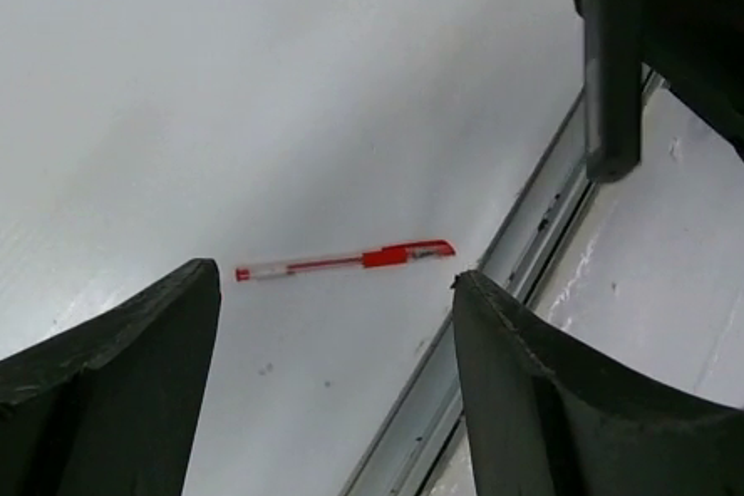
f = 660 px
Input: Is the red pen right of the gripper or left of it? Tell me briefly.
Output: From what I can see, right.
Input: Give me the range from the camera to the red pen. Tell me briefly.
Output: Maybe 450 millimeters.
